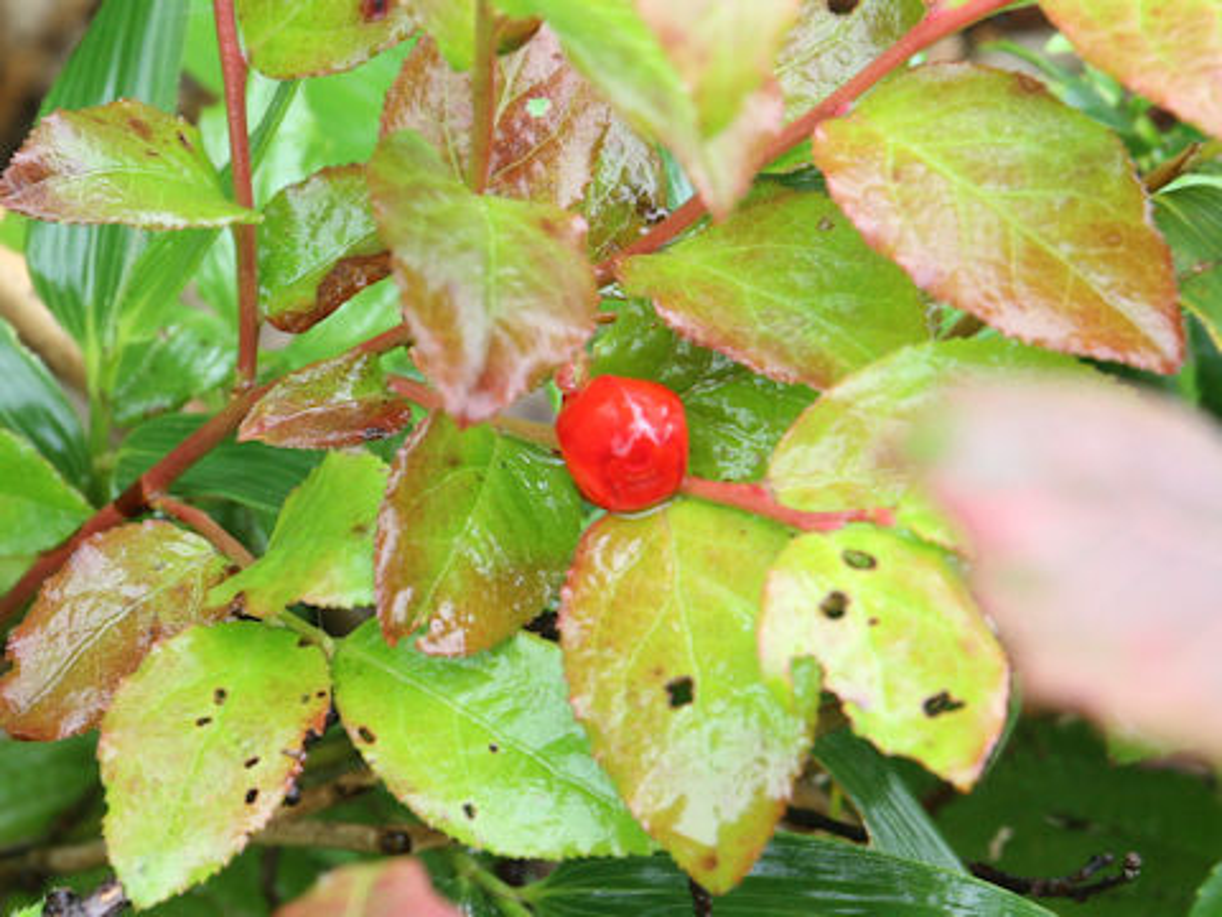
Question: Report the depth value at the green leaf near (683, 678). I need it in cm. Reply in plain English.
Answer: 13 cm.

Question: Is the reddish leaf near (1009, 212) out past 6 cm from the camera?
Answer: yes

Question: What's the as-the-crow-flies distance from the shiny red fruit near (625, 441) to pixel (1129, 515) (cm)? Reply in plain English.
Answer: Estimated: 6 cm.

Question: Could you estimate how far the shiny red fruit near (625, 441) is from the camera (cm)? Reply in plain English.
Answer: 13 cm, roughly.

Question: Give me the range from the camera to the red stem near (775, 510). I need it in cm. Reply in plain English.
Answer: Somewhere near 13 cm.

